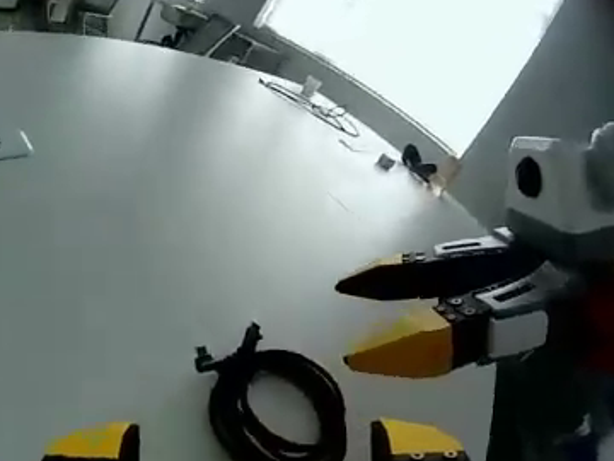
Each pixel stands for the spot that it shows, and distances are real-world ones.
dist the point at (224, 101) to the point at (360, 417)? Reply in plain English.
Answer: roughly 71.5 centimeters
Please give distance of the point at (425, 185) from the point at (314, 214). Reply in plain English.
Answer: roughly 97.8 centimeters
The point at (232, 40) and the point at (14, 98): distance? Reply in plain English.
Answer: About 196.0 centimeters, straight-line.
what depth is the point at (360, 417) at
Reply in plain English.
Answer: 27.1 centimeters, roughly.
